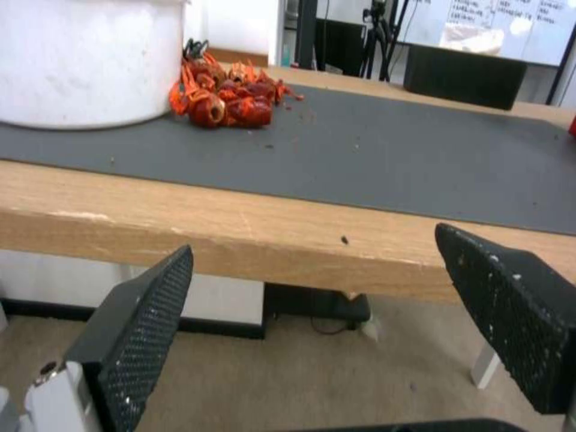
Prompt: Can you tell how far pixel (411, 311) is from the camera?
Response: 131.8 centimeters.

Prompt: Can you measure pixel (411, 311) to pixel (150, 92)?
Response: 131.2 centimeters.

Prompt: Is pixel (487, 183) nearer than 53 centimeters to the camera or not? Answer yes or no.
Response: Yes.

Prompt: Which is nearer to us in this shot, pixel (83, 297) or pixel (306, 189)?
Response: Pixel (306, 189).

